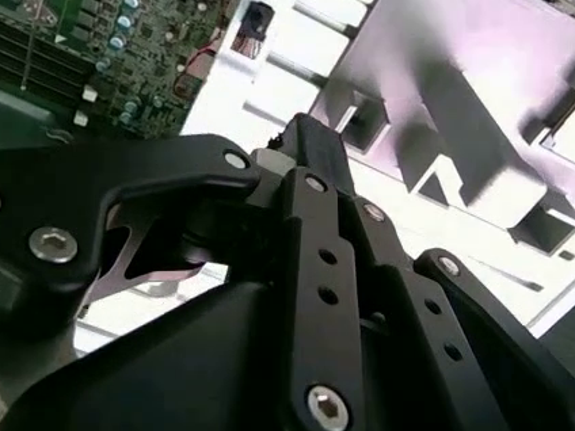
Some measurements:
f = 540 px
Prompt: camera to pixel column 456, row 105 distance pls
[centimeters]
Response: 32.4 centimeters

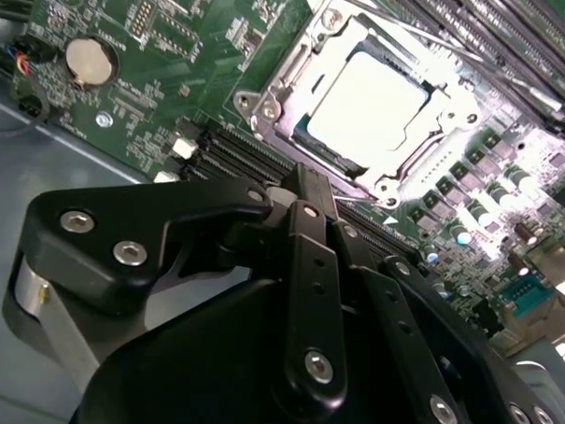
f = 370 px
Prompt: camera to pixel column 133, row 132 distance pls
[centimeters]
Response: 18.3 centimeters

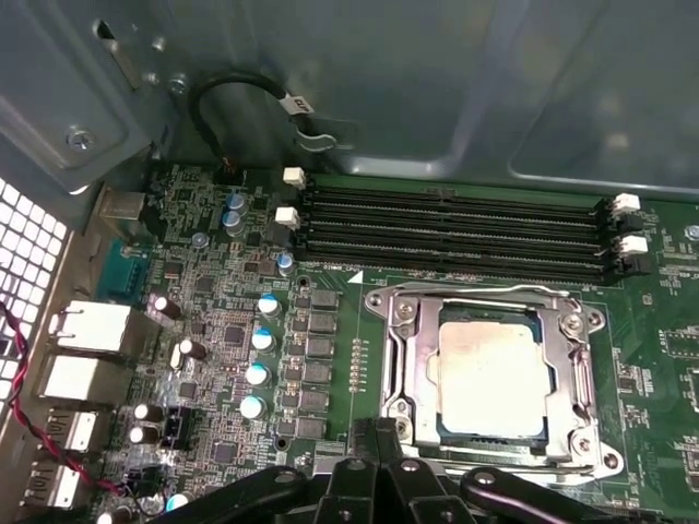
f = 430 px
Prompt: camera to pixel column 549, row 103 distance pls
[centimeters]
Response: 16.0 centimeters

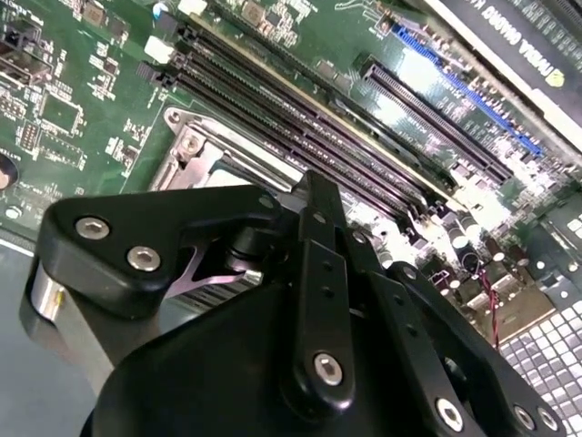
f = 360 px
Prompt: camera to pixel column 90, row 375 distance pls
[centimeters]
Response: 7.1 centimeters

